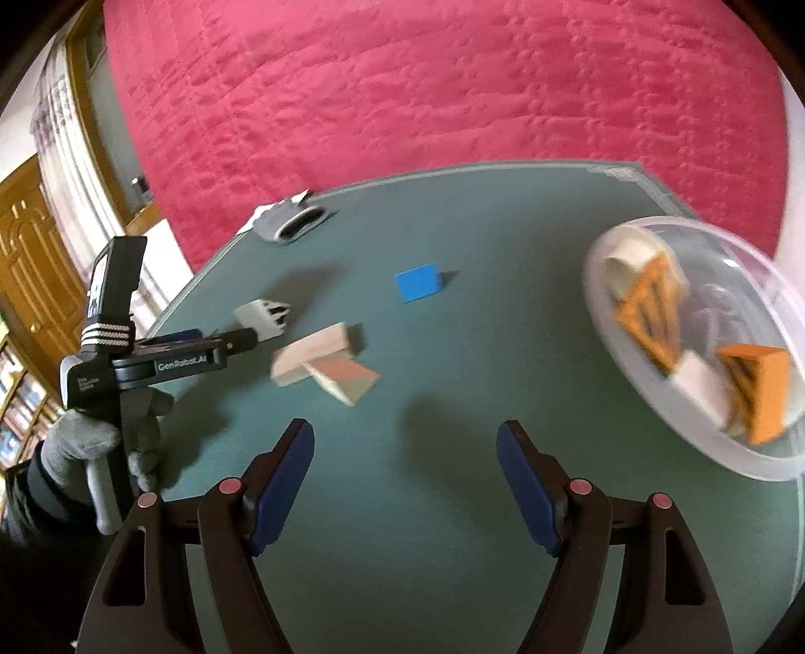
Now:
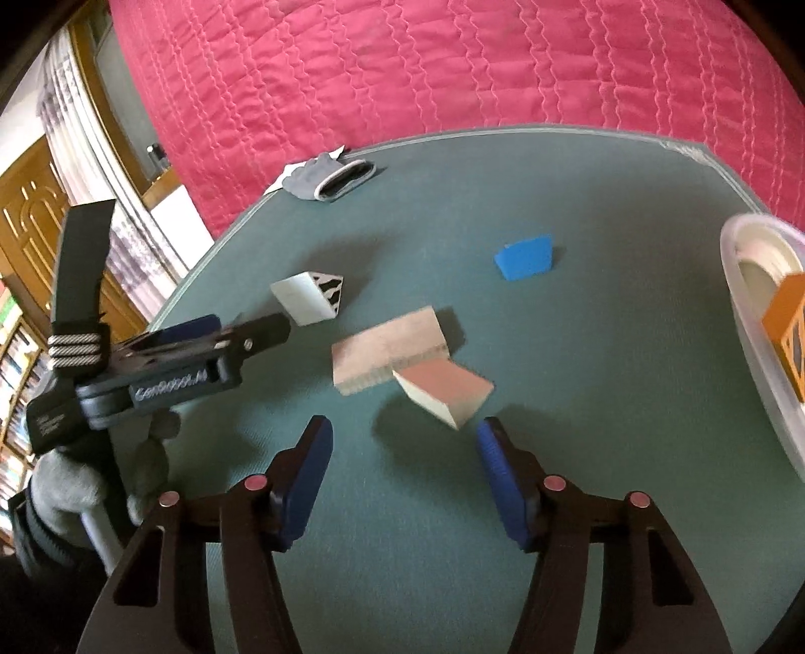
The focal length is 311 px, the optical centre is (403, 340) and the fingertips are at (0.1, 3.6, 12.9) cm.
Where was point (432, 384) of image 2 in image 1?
[336, 375]
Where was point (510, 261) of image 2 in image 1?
[405, 286]
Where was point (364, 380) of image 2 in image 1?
[293, 375]
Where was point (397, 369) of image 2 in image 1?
[313, 364]
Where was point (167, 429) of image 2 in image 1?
[162, 408]
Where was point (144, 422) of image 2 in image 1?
[147, 399]
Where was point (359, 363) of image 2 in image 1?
[290, 363]
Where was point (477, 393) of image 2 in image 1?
[366, 381]
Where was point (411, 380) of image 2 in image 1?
[322, 372]
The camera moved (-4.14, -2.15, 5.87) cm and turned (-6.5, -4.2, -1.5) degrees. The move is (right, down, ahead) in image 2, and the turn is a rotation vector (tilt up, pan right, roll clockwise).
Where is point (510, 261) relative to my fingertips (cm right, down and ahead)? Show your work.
In image 1: (405, 286)
Lens distortion: too large to triangulate
Depth by eye ≈ 16.3 cm
Right of the camera ≈ 6.0 cm
Down from the camera ≈ -4.4 cm
From the fingertips = (right, down, depth) - fingertips = (6.0, -4.4, 16.3) - (0.1, 3.6, 12.9) = (5.9, -8.0, 3.4) cm
Would closing now pinch that exact spot? no
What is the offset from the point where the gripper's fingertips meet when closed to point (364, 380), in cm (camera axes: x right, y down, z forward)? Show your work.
In image 1: (293, 375)
Lens distortion: too large to triangulate
Depth by eye ≈ 15.3 cm
Right of the camera = (x - centre x) · depth / focal length = (364 - 403) · 15.3 / 311 = -1.9 cm
Down from the camera = (y - centre y) · depth / focal length = (380 - 340) · 15.3 / 311 = 2.0 cm
From the fingertips = (right, down, depth) - fingertips = (-1.9, 2.0, 15.3) - (0.1, 3.6, 12.9) = (-2.0, -1.6, 2.4) cm
Would closing now pinch that exact spot? no
